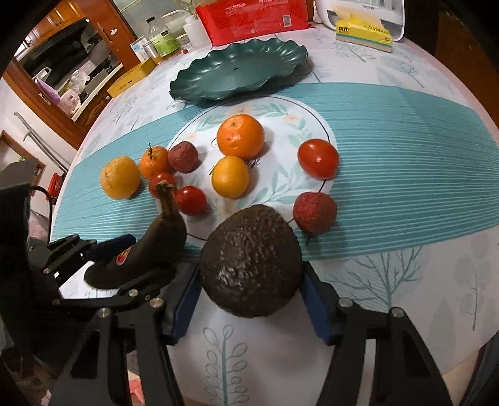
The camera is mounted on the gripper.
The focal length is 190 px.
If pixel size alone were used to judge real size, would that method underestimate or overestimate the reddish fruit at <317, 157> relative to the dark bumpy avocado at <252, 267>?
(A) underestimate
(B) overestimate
(A) underestimate
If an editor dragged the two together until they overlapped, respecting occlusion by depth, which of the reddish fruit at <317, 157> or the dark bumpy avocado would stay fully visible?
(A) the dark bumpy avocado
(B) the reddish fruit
(A) the dark bumpy avocado
